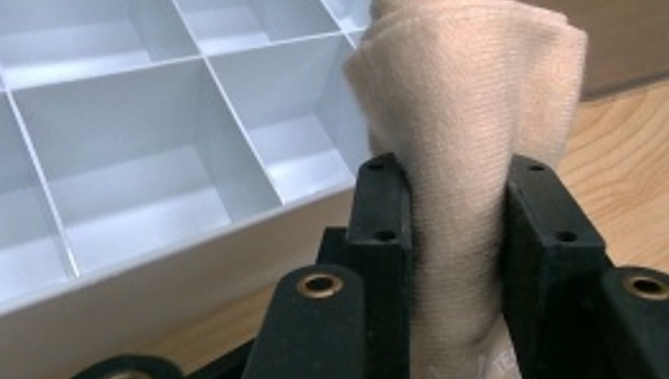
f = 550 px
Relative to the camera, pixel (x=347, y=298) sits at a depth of 0.07 m.
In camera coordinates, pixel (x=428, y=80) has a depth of 0.09 m.
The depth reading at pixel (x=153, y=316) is 0.19 m.
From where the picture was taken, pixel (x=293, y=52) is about 0.23 m away.
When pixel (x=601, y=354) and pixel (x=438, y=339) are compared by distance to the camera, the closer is pixel (x=601, y=354).
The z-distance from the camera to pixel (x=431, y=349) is 0.10 m.
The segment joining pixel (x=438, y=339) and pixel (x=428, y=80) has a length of 0.04 m.
